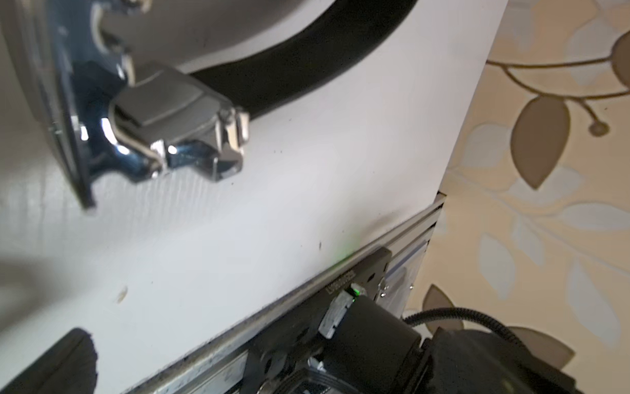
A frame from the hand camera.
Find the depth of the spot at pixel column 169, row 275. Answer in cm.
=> 13.4 cm from the camera.
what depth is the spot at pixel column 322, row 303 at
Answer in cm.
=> Close to 26.1 cm.
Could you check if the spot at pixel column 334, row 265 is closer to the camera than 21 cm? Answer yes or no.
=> No.
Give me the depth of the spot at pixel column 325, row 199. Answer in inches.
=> 8.6 in or so.
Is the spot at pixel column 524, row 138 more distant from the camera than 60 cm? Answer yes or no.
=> No.
